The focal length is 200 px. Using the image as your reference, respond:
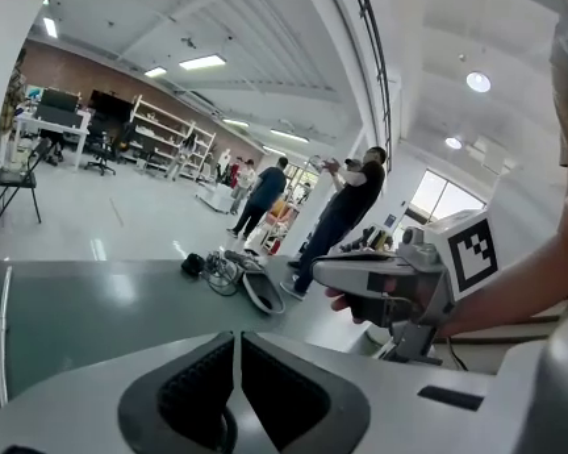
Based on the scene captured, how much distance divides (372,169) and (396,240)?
652.3 cm

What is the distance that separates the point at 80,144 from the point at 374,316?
14.316 ft

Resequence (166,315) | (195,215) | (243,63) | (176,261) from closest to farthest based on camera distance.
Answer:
(166,315) → (176,261) → (243,63) → (195,215)

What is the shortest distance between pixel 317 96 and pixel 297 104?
110.4 cm

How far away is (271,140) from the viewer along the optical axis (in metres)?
5.889

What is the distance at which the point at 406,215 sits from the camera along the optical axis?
719.4 centimetres

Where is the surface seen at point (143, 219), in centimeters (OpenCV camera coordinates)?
(-194.9, -13.0, 234.8)

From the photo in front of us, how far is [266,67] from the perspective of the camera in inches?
110.13

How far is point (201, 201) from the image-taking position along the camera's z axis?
4.779 m

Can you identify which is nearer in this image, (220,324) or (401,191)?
(220,324)

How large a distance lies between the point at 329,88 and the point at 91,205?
3818mm

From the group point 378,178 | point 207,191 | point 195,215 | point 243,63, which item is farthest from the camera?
point 207,191

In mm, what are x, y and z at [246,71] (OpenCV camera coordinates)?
(-543, -2842, 3087)

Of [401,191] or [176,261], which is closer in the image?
[176,261]

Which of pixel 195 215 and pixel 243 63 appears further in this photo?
pixel 195 215

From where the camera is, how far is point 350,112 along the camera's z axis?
106.61 inches

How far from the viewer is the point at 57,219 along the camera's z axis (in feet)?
4.000

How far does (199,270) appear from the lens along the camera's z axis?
145.6cm

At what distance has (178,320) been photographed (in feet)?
3.127

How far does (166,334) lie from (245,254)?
176.8 centimetres

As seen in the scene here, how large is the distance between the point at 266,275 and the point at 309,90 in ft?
9.673

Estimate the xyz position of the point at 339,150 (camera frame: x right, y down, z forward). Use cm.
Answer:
(89.7, -118.1, 307.1)

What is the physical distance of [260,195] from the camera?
338.4 centimetres
